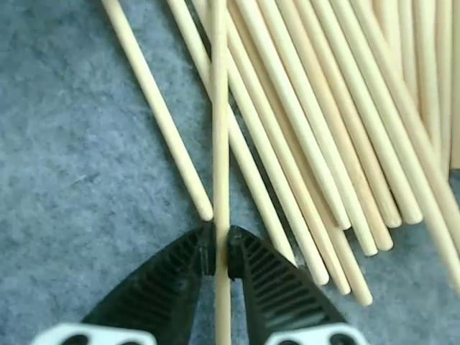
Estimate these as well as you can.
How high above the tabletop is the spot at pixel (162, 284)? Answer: About 3.4 centimetres
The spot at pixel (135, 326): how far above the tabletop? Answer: About 4.8 centimetres
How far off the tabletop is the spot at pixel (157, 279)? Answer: About 3.2 centimetres
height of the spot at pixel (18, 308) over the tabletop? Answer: About 0.0 centimetres
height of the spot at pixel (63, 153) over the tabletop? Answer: About 0.0 centimetres
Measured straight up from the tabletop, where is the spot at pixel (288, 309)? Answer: About 4.1 centimetres
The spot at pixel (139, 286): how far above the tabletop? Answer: About 3.6 centimetres
